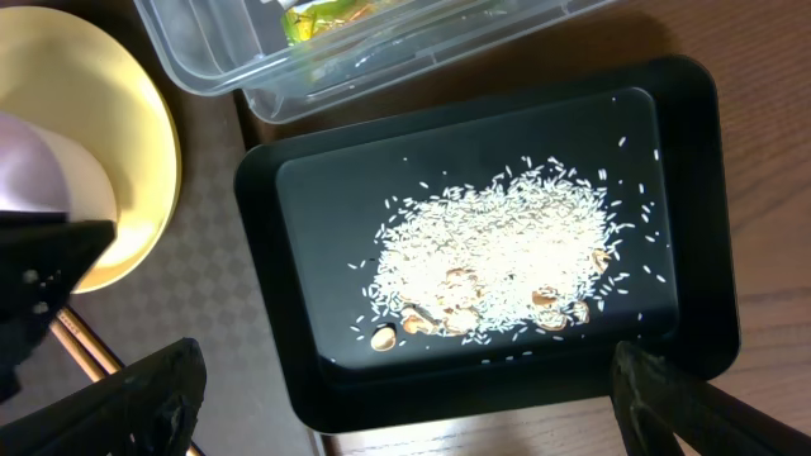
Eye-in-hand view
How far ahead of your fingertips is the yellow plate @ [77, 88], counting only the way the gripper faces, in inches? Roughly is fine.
8 inches from the fingertips.

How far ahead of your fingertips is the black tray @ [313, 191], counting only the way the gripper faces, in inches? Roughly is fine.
7 inches from the fingertips.

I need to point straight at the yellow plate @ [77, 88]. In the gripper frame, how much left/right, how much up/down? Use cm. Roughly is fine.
Shift 22 centimeters left and 4 centimeters up.

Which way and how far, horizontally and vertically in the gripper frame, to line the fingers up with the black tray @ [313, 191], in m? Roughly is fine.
Move the gripper 0.06 meters left and 0.02 meters down.

